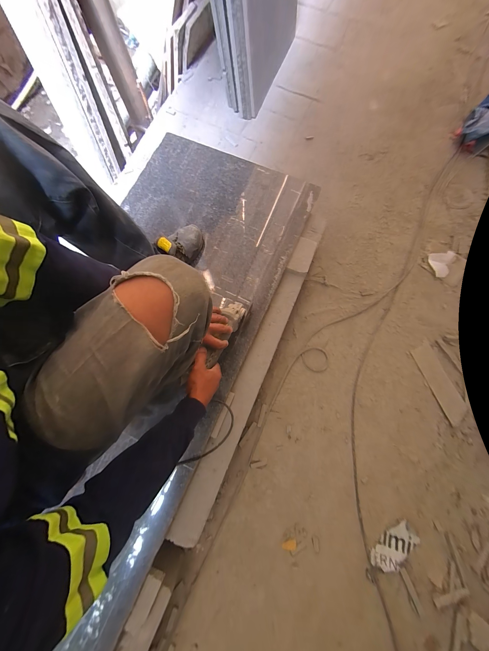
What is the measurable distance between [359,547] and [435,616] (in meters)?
0.279

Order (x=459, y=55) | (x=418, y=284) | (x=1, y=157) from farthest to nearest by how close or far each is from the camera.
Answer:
(x=459, y=55) → (x=418, y=284) → (x=1, y=157)

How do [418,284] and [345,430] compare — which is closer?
[345,430]

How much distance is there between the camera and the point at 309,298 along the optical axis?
0.901 metres

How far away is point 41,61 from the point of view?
2.879ft

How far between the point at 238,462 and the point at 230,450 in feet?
0.549

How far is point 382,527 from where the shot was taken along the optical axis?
747 mm

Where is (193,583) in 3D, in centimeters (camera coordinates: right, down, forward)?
(-16.6, 84.2, 70.3)

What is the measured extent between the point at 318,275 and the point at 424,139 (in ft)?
3.047

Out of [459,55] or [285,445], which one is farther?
[459,55]

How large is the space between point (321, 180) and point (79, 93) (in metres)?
1.060

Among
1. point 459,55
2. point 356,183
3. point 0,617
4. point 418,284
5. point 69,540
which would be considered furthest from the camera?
point 459,55

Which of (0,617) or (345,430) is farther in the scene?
(345,430)

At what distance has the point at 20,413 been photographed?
278 mm

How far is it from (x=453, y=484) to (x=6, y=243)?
4.339 ft

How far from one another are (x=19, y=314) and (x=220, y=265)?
52.8 cm

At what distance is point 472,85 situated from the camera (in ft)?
3.581

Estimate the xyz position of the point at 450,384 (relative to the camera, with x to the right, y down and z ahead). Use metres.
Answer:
(0.789, 0.227, 0.826)

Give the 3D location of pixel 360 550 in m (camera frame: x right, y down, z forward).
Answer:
(0.400, 0.774, 0.740)

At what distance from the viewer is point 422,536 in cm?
74.2

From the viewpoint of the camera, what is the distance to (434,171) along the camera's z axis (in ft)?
3.342

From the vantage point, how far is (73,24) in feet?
2.410

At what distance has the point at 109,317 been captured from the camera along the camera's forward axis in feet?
0.901
